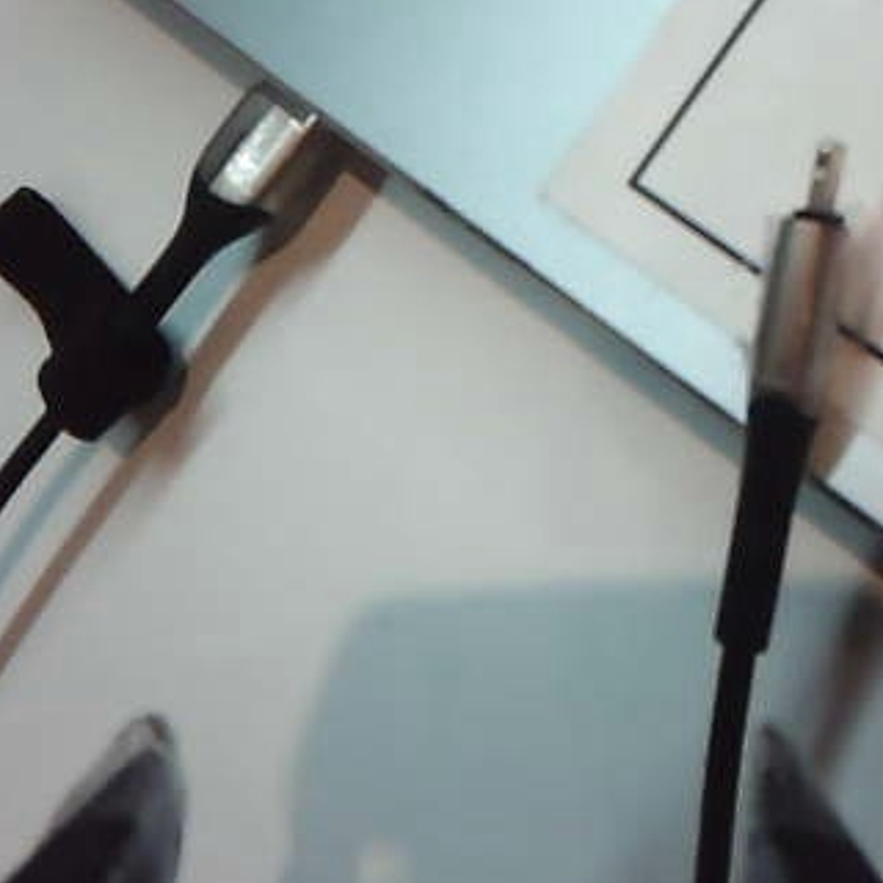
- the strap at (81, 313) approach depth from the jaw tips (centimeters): 9.6
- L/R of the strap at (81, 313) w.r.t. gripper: left
